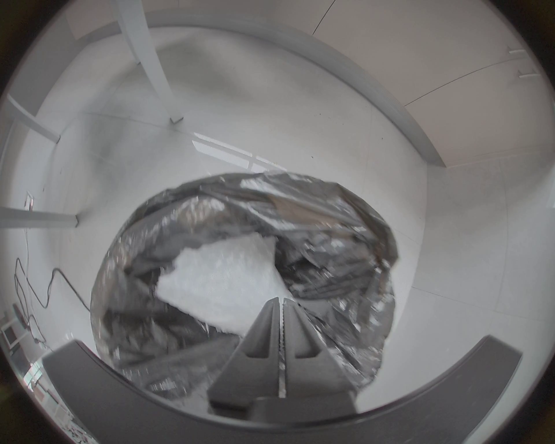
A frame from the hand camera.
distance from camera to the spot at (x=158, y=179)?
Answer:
256 mm
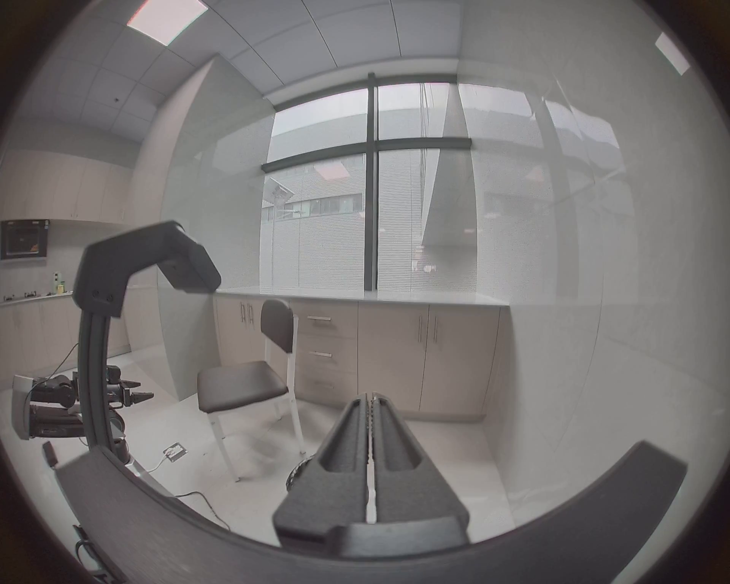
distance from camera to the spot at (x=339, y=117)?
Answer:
1529 mm
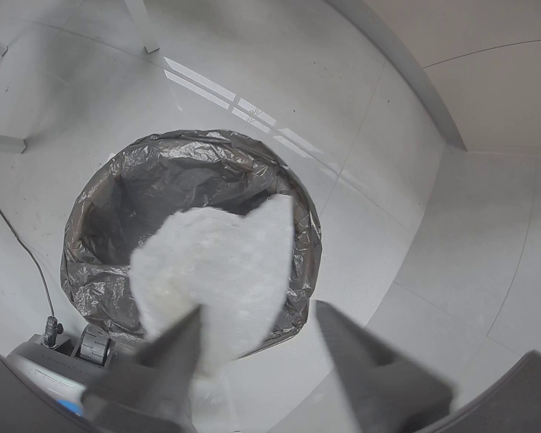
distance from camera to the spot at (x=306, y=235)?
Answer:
184 mm
